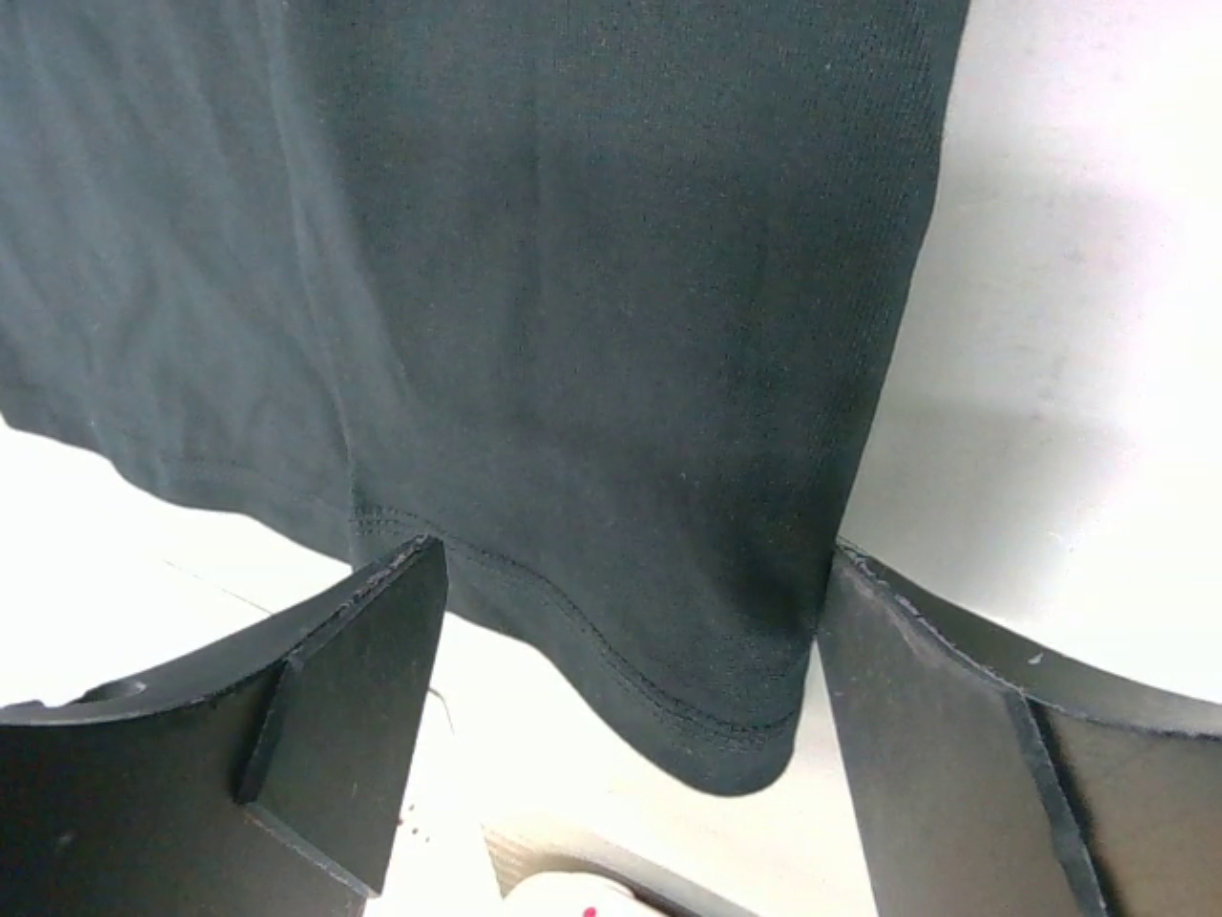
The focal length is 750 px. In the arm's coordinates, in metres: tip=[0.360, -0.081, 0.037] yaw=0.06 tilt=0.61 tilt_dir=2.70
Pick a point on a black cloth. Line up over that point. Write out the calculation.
Black cloth: pixel (531, 281)
Spot straight below the gripper: (657, 521)
Offset right in the picture ≈ -0.031 m
Offset up in the picture ≈ 0.045 m
Picture right, in the arm's axes = (cos(yaw), sin(yaw)) = (cos(0.06), sin(0.06)) = (0.998, 0.060)
Picture up, in the arm's axes = (-sin(yaw), cos(yaw)) = (-0.060, 0.998)
Move = offset right × picture right + offset up × picture up = -0.031 × (0.998, 0.060) + 0.045 × (-0.060, 0.998) = (-0.034, 0.043) m
Goal = tip + move = (0.360, -0.081) + (-0.034, 0.043) = (0.326, -0.038) m
Distance to move = √((-0.034)² + 0.043²) = 0.055 m
Already lined up (within 0.02 m)? 0.055 ≥ 0.02, so no
